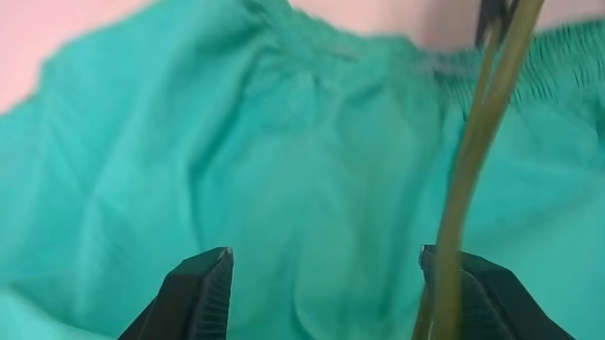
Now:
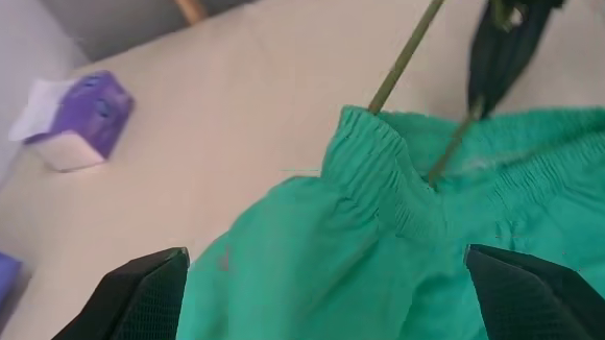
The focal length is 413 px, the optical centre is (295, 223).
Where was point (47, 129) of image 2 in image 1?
out of view
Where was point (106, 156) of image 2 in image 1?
out of view
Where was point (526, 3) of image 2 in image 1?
out of view
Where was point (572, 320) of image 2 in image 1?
on the gripper
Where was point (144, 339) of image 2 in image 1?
on the gripper
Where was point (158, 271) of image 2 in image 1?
on the gripper
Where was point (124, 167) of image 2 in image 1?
out of view
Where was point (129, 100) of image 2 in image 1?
out of view
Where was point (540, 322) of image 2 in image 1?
on the gripper
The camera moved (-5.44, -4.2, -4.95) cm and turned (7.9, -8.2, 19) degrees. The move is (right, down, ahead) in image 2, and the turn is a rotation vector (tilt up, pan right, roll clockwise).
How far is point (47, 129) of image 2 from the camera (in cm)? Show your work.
In image 1: out of view, so can't triangulate
Estimated depth ≈ 50.0 cm
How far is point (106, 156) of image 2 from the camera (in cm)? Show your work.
In image 1: out of view, so can't triangulate
Estimated depth ≈ 52.1 cm
